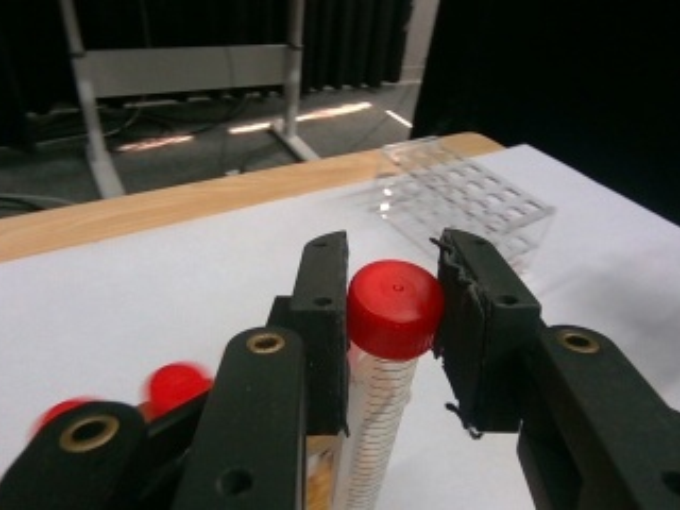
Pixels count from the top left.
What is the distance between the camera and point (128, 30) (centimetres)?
around 176.3 cm

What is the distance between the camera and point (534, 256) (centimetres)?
around 43.1 cm

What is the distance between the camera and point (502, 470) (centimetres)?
around 28.0 cm

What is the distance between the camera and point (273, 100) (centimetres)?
around 232.0 cm

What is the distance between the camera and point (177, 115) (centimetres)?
around 204.8 cm

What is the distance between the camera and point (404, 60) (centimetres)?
around 271.1 cm

